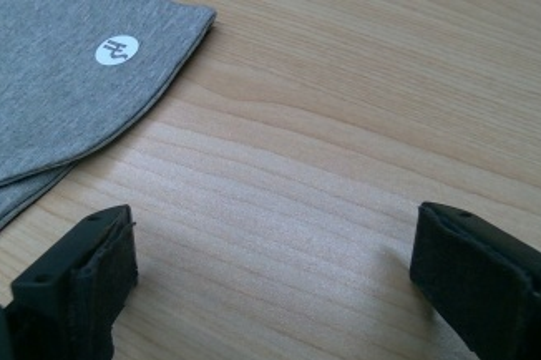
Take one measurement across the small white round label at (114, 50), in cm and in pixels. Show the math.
Real span ≈ 1.8 cm
Opposite edges: (96, 60), (136, 40)
Apparent span = √((136 − 96)² + (60 − 40)²) = 45 px
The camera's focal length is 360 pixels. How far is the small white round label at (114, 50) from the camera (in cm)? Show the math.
Depth = focal length × real span / apparent span = 360 × 1.8 / 45 = 14.4 cm
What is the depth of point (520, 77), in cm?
13.6
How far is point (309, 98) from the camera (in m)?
0.138
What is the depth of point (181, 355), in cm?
9.8
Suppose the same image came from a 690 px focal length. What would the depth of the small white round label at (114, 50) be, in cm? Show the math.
Depth = focal length × real span / apparent span = 690 × 1.8 / 45 = 27.6 cm
